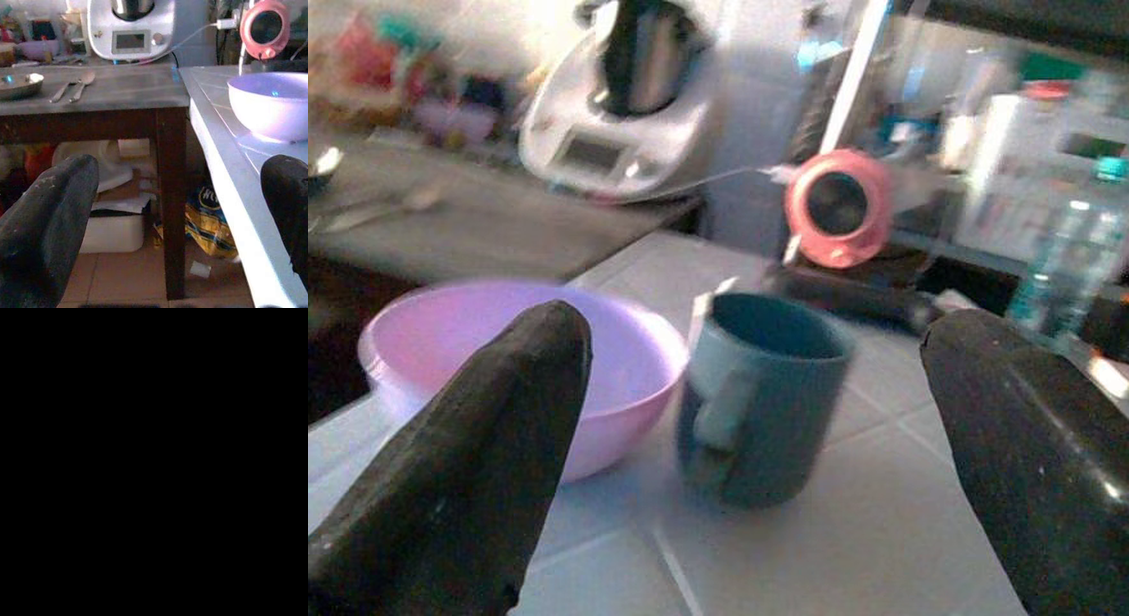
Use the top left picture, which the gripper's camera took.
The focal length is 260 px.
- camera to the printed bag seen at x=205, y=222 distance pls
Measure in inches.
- Roughly 35in from the viewpoint.
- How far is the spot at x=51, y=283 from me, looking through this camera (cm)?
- The camera is 6cm from the spot at x=51, y=283.
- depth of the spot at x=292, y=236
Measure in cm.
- 8cm or so.
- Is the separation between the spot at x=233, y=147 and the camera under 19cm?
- no
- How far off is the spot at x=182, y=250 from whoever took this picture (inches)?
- The depth is 30in.
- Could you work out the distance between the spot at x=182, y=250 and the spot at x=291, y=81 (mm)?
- Somewhere around 566mm.
